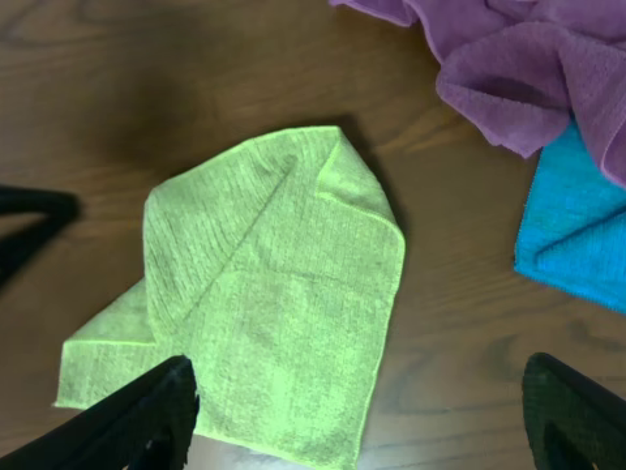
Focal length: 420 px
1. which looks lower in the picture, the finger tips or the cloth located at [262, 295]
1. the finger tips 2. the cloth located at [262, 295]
1. the finger tips
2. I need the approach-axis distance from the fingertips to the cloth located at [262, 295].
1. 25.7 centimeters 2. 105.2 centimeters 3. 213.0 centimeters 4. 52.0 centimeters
1. 25.7 centimeters
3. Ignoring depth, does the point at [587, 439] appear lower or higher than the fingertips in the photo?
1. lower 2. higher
1. lower
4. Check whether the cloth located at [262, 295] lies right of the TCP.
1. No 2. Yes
1. No
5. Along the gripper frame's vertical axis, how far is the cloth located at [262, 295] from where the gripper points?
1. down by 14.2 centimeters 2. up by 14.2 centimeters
1. down by 14.2 centimeters
